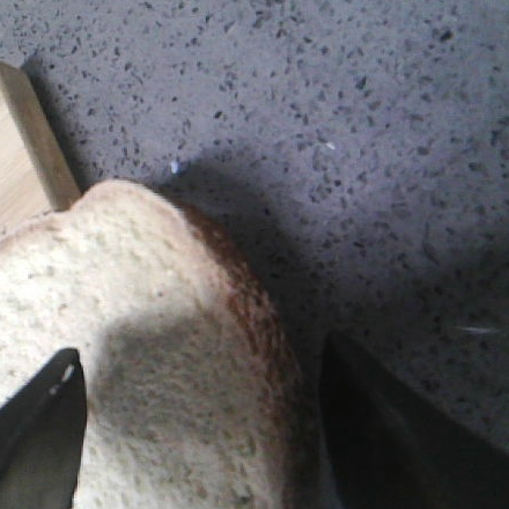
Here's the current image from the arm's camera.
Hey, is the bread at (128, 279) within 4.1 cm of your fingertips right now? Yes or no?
Yes
